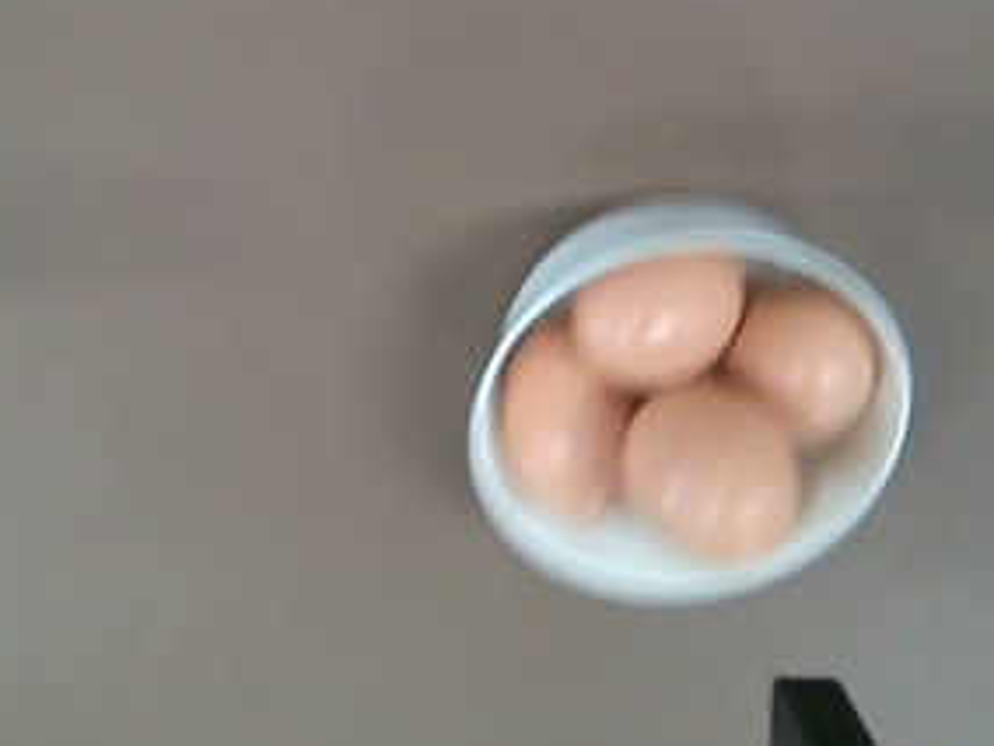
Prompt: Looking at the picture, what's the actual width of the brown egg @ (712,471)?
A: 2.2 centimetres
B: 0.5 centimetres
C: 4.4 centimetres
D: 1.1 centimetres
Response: C: 4.4 centimetres

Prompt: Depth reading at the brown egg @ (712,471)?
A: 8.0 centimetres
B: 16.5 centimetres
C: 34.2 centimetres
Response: C: 34.2 centimetres

